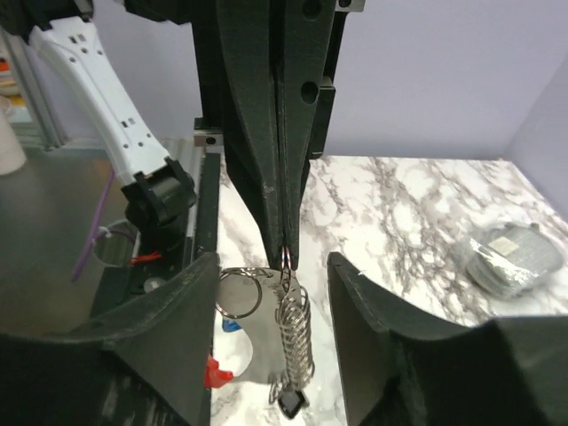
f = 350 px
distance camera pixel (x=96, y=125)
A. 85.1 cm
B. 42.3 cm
B

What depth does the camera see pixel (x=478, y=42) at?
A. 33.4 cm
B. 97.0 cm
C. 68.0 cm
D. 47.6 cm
C

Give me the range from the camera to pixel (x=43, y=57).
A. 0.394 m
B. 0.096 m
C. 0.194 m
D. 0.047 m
A

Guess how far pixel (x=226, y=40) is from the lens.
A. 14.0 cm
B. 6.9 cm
A

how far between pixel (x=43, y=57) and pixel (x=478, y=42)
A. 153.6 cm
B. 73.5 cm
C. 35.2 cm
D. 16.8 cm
B

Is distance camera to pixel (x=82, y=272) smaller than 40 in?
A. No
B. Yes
B

